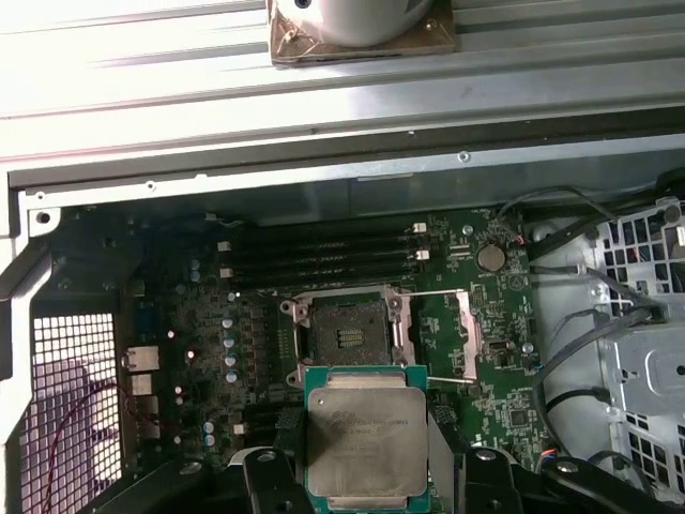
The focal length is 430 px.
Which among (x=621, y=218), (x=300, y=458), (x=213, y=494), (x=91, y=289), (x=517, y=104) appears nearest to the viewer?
(x=213, y=494)

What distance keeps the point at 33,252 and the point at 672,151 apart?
13.03 inches

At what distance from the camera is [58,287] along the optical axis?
223 mm

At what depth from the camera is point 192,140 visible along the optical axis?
0.36 metres

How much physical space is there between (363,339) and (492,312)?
0.334 ft

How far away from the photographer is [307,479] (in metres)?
0.15

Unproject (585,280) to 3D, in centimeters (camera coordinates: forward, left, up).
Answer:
(33.9, -19.8, -1.5)

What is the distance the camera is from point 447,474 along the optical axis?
117 millimetres

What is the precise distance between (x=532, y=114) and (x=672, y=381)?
22.5 cm

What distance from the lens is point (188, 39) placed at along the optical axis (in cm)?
37.1

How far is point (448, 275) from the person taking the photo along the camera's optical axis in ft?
1.08

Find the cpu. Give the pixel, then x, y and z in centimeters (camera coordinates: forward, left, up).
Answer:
(368, 443), at (15.7, -1.1, -6.7)

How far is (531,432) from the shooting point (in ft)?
1.04

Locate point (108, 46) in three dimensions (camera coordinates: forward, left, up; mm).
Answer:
(367, 202, 188)

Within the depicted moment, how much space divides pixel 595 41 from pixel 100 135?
42.7 centimetres

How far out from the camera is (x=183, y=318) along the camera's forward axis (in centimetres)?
33.0

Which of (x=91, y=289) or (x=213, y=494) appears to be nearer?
(x=213, y=494)

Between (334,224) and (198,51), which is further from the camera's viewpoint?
(198,51)
